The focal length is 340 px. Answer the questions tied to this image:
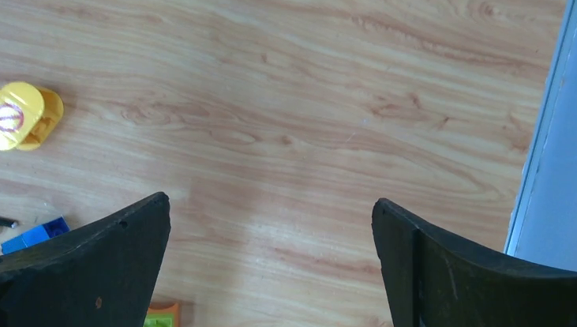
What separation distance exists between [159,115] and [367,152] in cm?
21.1

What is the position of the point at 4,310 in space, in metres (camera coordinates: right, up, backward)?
(-0.051, -0.026, -0.060)

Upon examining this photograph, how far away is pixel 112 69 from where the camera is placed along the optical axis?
318mm

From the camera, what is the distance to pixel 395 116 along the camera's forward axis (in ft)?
1.156

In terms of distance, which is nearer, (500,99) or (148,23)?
(148,23)

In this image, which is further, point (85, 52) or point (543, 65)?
point (543, 65)

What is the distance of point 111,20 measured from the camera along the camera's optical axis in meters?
0.315

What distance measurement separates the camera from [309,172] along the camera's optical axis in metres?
0.346

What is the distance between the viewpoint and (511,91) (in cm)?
36.5

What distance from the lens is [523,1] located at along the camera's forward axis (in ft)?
1.184

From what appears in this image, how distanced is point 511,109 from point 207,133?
32.5cm

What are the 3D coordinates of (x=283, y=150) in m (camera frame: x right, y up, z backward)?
(-0.005, 0.013, -0.341)

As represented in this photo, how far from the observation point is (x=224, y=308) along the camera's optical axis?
34.4 cm

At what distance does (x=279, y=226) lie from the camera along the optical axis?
345 mm

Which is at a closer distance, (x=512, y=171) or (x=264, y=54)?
(x=264, y=54)

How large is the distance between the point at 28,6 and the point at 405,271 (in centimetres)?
38.6

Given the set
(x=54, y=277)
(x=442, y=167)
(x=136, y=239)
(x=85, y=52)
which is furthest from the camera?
(x=442, y=167)

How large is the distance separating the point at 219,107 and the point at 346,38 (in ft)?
0.475

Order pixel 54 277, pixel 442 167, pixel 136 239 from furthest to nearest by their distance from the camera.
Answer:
pixel 442 167
pixel 136 239
pixel 54 277

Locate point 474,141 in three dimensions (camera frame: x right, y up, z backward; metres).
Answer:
(0.200, 0.023, -0.364)

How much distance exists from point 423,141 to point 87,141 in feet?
1.105

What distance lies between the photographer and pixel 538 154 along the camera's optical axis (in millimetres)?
384

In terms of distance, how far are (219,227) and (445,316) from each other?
0.916ft
